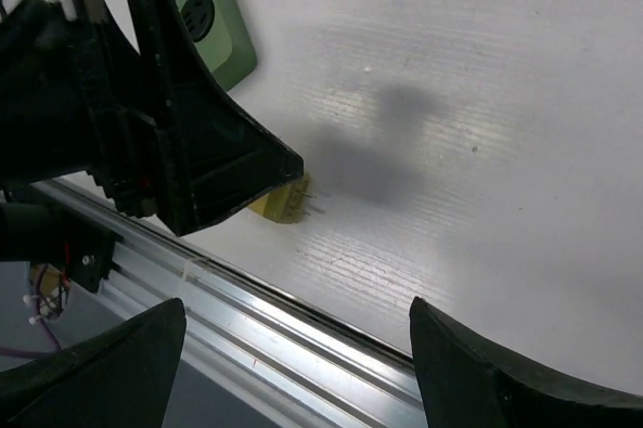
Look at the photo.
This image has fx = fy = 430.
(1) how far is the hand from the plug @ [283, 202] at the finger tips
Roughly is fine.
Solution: around 164 millimeters
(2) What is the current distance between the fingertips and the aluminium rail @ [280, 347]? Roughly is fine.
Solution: around 195 millimeters
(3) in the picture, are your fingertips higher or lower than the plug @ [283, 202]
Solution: lower
